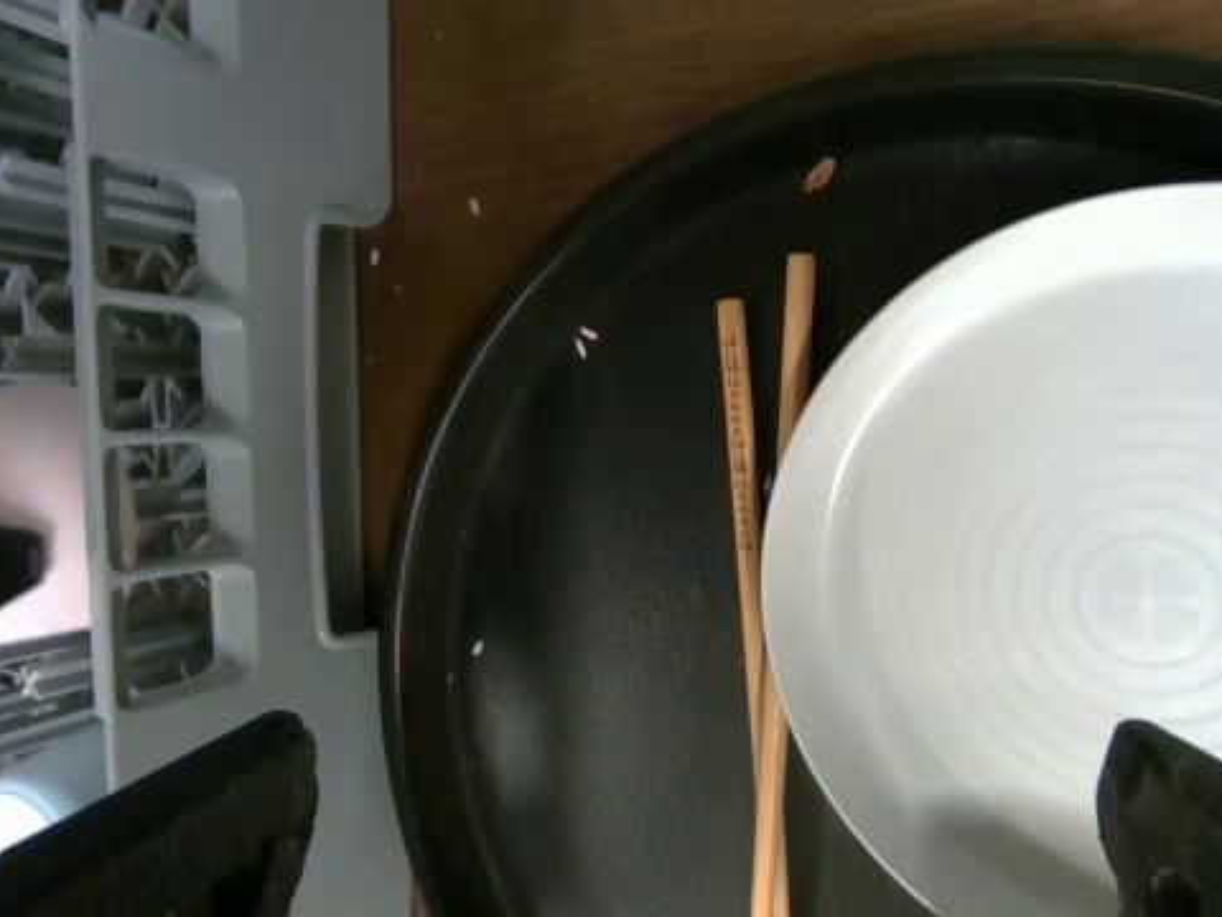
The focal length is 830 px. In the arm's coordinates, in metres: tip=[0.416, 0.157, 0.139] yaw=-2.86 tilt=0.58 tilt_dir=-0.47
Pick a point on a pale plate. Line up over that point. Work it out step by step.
Pale plate: pixel (1149, 495)
Spot straight below the gripper: (933, 568)
Offset right in the picture ≈ 0.051 m
Offset up in the picture ≈ 0.022 m
Picture right, in the arm's axes = (cos(yaw), sin(yaw)) = (cos(-2.86), sin(-2.86)) = (-0.961, -0.278)
Picture up, in the arm's axes = (-sin(yaw), cos(yaw)) = (0.278, -0.961)
Move = offset right · picture right + offset up · picture up = 0.051 · (-0.961, -0.278) + 0.022 · (0.278, -0.961) = (-0.043, -0.035) m
Goal = tip + move = (0.416, 0.157) + (-0.043, -0.035) = (0.373, 0.122) m
Length of the move = √((-0.043)² + (-0.035)²) = 0.055 m
Lined up to begin with (within 0.02 m)? 0.055 ≥ 0.02, so no
